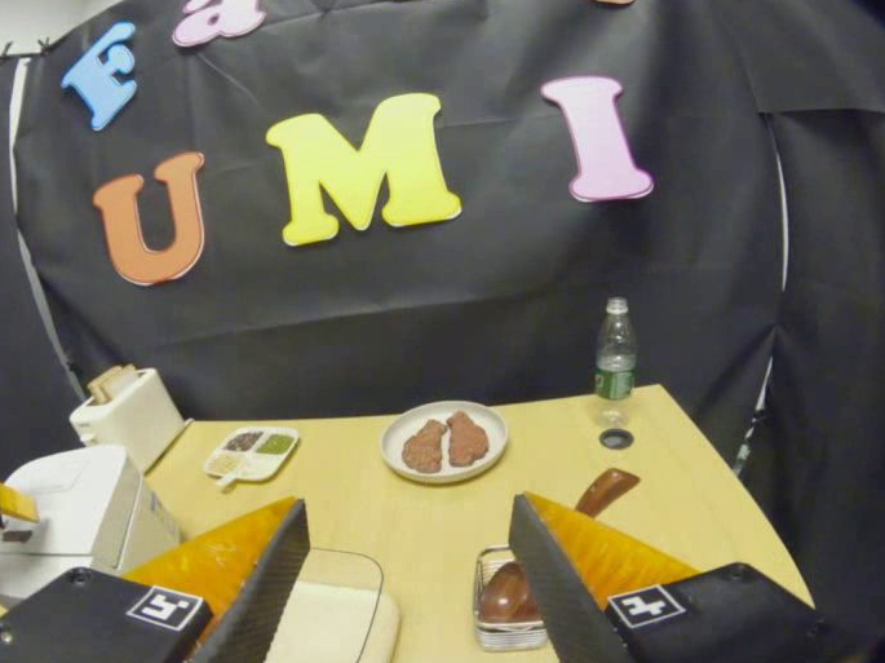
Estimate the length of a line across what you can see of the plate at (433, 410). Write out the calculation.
True size ≈ 19.9 cm
Edges: (381, 442), (507, 442)
Size in the image = 507 - 381 = 126 px
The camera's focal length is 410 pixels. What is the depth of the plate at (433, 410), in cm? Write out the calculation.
Depth = focal length · true size / size in the image = 410 · 19.9 / 126 = 64.8 cm
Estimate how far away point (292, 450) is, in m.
0.688
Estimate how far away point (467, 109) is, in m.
0.671
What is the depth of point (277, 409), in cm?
88.7
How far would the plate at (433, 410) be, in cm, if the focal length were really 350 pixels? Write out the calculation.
Depth = focal length · true size / size in the image = 350 · 19.9 / 126 = 55.3 cm
